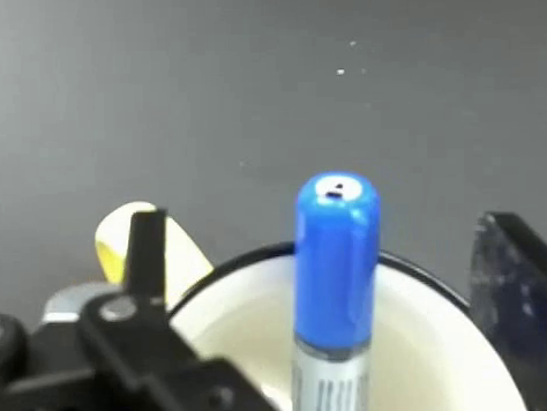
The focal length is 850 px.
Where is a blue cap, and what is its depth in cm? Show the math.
Pixel: (339, 195)
Edge pixels: (334, 348), (339, 173)
Apparent size = √((339 − 334)² + (348 − 173)²) = 175 px
Physical size ≈ 3.4 cm
Distance = focal length × physical size / apparent size = 850 × 3.4 / 175 = 16.5 cm
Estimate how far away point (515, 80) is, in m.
0.313
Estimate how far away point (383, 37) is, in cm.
31.5
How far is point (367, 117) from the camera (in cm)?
30.3
